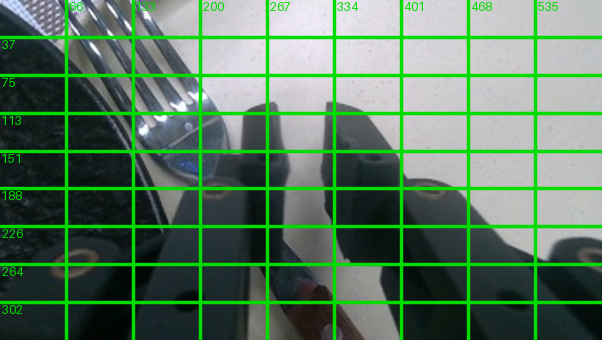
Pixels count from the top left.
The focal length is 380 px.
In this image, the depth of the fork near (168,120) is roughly eleven centimetres.
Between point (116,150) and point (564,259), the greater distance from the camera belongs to point (116,150).
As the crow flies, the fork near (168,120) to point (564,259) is ten centimetres.
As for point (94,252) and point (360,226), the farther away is point (360,226).
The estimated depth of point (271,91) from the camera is twelve centimetres.
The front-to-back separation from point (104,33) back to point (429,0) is three centimetres.
